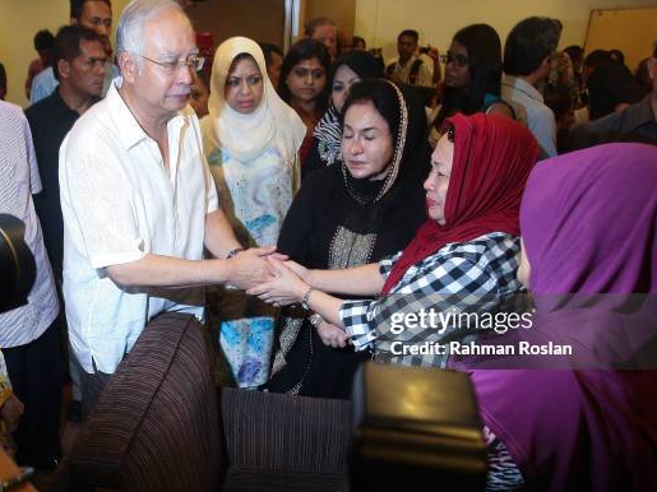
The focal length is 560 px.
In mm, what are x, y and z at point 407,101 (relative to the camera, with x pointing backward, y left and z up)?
(-1892, -265, 487)

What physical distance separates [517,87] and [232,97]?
1411 millimetres

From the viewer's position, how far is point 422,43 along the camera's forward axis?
785 cm

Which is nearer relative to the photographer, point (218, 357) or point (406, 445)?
point (406, 445)

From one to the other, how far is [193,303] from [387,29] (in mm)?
6853

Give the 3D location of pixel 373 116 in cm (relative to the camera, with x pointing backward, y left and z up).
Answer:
(-185, -15, 43)

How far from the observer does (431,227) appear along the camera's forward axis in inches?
61.0

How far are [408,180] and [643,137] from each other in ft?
4.09

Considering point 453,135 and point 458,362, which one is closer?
point 458,362

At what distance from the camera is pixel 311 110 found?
298 cm

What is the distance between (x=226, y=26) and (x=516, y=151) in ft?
13.9

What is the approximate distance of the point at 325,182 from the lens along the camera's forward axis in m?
1.94

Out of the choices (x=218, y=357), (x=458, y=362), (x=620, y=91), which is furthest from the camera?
(x=620, y=91)

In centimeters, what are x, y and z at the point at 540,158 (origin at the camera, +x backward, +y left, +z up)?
(-258, -96, 40)

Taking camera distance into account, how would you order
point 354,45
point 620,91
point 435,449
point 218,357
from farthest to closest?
1. point 354,45
2. point 620,91
3. point 218,357
4. point 435,449

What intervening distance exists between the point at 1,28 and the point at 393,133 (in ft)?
19.8

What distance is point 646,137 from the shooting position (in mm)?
2482

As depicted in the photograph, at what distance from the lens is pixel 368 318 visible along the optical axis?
1454 mm

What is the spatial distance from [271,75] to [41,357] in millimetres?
2284

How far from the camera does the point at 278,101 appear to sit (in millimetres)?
2594

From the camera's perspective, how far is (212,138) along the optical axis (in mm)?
2400

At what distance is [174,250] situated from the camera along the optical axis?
65.0 inches

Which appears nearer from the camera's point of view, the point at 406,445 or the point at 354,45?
the point at 406,445
